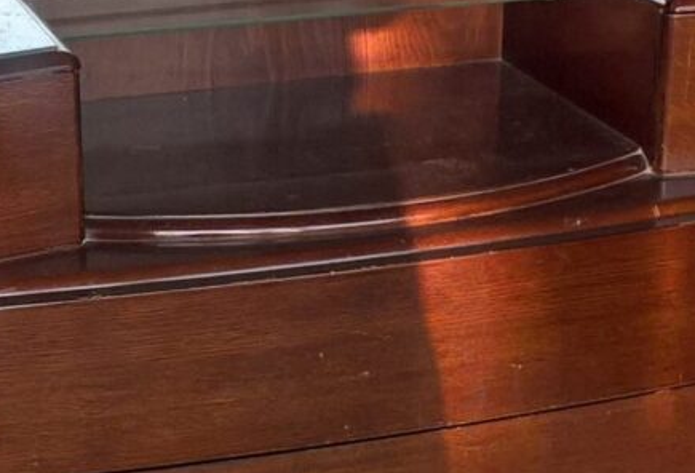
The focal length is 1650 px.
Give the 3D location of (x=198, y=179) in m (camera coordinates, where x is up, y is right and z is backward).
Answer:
(0.05, -0.14, -1.53)

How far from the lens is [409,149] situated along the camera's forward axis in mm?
1600

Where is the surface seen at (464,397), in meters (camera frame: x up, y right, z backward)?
(-0.15, 0.11, -1.53)

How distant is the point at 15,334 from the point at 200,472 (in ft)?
0.73

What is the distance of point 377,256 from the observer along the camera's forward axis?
1.45m

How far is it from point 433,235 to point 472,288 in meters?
0.06

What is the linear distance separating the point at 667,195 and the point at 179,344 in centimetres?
48

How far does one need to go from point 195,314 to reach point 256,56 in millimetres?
426

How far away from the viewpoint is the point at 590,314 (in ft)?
5.09

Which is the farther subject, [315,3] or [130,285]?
[315,3]

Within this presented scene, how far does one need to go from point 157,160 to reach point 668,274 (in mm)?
494

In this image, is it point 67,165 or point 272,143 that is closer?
point 67,165

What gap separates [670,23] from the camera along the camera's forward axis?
1.52 metres

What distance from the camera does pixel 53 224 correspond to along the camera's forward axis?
4.51ft

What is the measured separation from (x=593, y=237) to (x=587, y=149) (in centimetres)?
11

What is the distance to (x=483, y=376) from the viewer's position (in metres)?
1.53

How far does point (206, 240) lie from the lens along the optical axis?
1422 mm

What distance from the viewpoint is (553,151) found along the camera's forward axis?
62.8 inches

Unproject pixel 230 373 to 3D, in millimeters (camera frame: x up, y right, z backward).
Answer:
(-120, -102, -1441)

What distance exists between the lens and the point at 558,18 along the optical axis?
1.72 m
